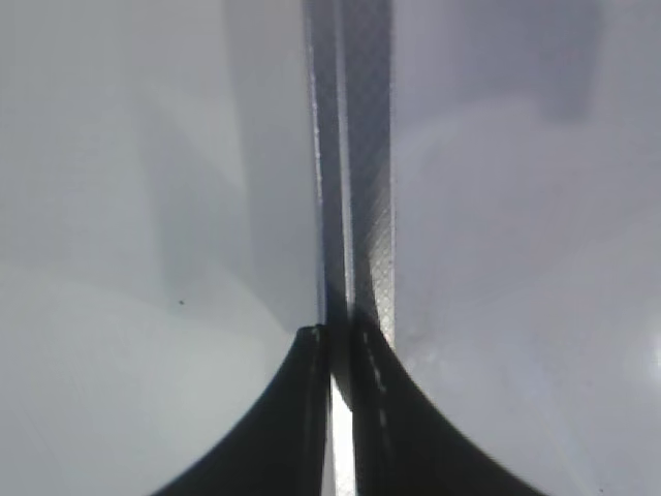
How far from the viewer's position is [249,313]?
0.440 feet

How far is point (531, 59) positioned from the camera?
0.12 meters

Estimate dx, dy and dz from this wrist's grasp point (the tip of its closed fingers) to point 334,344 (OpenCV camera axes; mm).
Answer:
(-2, -8, 2)

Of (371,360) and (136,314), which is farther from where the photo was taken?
(136,314)

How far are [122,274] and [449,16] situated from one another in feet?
0.32

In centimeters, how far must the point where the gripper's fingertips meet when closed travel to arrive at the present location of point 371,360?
2.5

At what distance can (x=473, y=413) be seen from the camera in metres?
0.15

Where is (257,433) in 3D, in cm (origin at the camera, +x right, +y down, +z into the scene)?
(-1.1, 3.0, 7.5)

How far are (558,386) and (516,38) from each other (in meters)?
0.10

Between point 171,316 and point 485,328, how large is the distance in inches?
3.31

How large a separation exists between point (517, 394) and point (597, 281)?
3.9 centimetres

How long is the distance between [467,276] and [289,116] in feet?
0.20

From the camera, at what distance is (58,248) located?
126 millimetres

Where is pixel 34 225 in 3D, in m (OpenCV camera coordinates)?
(-0.071, -0.001, 0.123)

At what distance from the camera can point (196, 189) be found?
12.3 centimetres

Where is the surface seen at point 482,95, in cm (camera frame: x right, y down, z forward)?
(3.5, -3.1, 11.6)

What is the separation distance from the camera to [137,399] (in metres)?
0.14

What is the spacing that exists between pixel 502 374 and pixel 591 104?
7.5cm

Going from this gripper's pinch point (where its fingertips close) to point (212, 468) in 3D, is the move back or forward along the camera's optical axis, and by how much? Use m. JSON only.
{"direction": "back", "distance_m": 0.054}

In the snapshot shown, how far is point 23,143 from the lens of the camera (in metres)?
0.12

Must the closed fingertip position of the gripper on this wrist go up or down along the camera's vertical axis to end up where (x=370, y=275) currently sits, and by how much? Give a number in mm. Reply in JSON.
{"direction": "up", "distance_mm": 25}

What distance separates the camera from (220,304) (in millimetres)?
133

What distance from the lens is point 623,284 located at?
0.14m

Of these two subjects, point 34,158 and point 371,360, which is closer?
point 371,360
